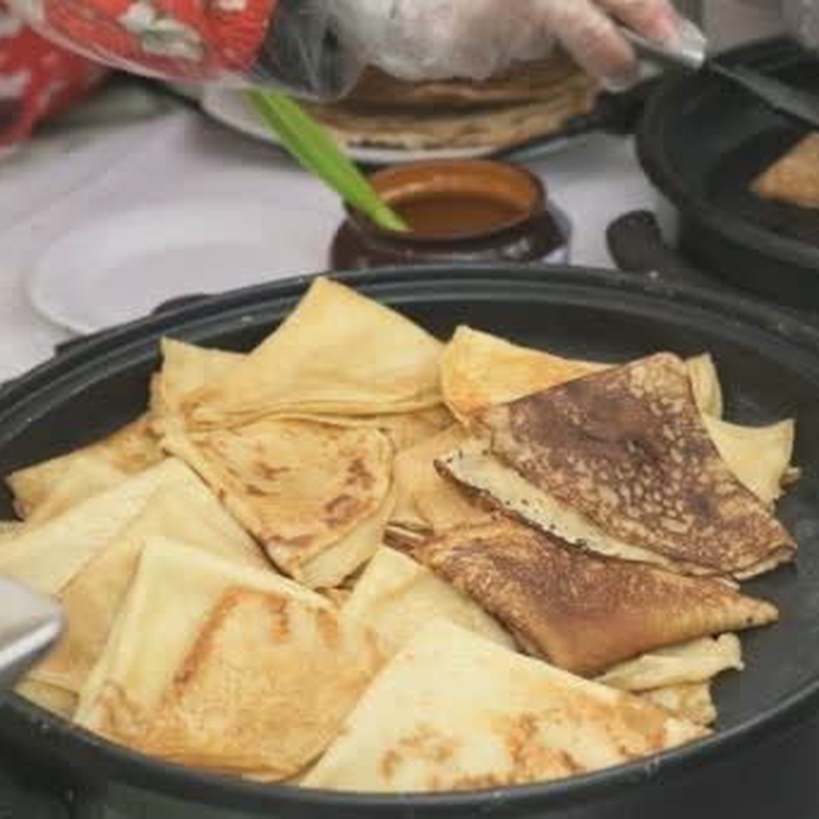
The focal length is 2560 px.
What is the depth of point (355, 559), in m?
0.92
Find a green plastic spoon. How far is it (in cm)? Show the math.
Position in the image: (322, 156)
Endpoints: (247, 92), (403, 231)
Apparent size = √((403 − 247)² + (231 − 92)²) = 209 px
Actual size ≈ 9.5 cm
Distance = focal length × actual size ÷ apparent size = 2560 × 9.5 ÷ 209 = 116.4 cm
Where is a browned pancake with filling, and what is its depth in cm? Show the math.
Position in the image: (585, 597)
Endpoints: (413, 554), (772, 621)
Apparent size = √((772 − 413)² + (621 − 554)²) = 365 px
Actual size ≈ 12.7 cm
Distance = focal length × actual size ÷ apparent size = 2560 × 12.7 ÷ 365 = 89.1 cm
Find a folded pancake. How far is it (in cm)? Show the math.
Position in the image: (484, 722)
Endpoints: (346, 726), (705, 731)
Apparent size = √((705 − 346)² + (731 − 726)²) = 359 px
Actual size ≈ 11.5 cm
Distance = focal length × actual size ÷ apparent size = 2560 × 11.5 ÷ 359 = 82.0 cm
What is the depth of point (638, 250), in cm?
110.1
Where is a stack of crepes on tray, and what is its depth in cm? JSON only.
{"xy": [401, 559], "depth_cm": 90.0}
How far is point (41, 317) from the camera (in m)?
1.20
